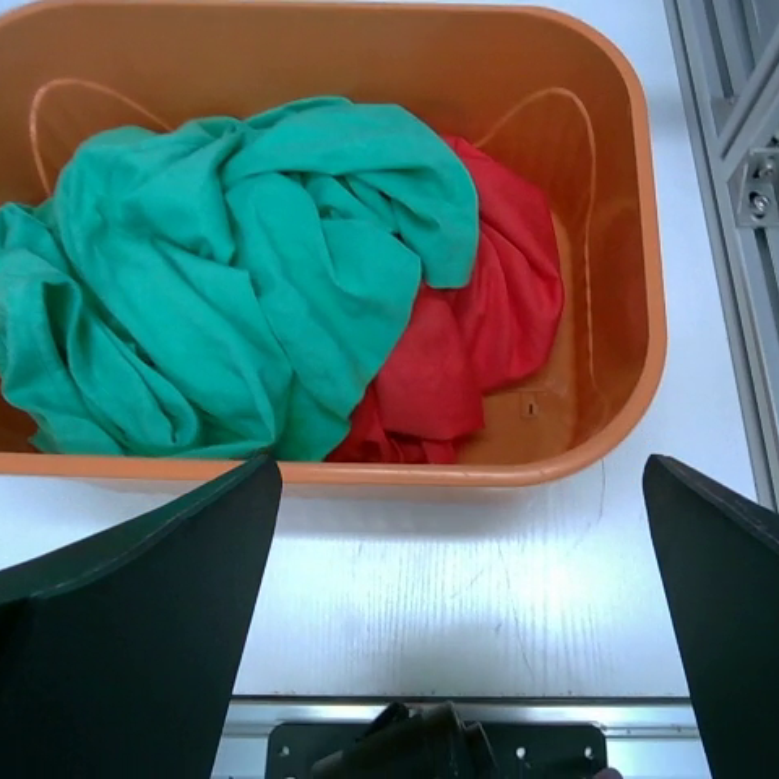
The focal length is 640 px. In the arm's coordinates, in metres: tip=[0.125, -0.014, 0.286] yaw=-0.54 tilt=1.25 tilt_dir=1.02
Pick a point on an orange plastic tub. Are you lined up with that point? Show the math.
Orange plastic tub: at (525, 80)
Spot straight below the gripper: (459, 579)
Offset right in the image ≈ 0.041 m
Offset up in the image ≈ 0.286 m
Image right, in the arm's axes = (cos(yaw), sin(yaw)) = (cos(-0.54), sin(-0.54)) = (0.858, -0.514)
Image up, in the arm's axes = (-sin(yaw), cos(yaw)) = (0.514, 0.858)
Move = offset right · image right + offset up · image up = 0.041 · (0.858, -0.514) + 0.286 · (0.514, 0.858) = (0.182, 0.224) m
Goal = tip + move = (0.125, -0.014) + (0.182, 0.224) = (0.307, 0.210) m
Distance to move = √(0.182² + 0.224²) = 0.289 m
Lined up (within 0.02 m)? 0.289 ≥ 0.02, so no
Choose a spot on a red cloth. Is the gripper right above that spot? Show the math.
Red cloth: at (474, 340)
Spot straight below the gripper: (459, 579)
Offset right in the image ≈ 0.010 m
Offset up in the image ≈ 0.134 m
Image right, in the arm's axes = (cos(yaw), sin(yaw)) = (cos(-0.54), sin(-0.54)) = (0.858, -0.514)
Image up, in the arm's axes = (-sin(yaw), cos(yaw)) = (0.514, 0.858)
Move = offset right · image right + offset up · image up = 0.010 · (0.858, -0.514) + 0.134 · (0.514, 0.858) = (0.077, 0.110) m
Goal = tip + move = (0.125, -0.014) + (0.077, 0.110) = (0.202, 0.096) m
Distance to move = √(0.077² + 0.110²) = 0.134 m
Lined up (within 0.02 m)? 0.134 ≥ 0.02, so no
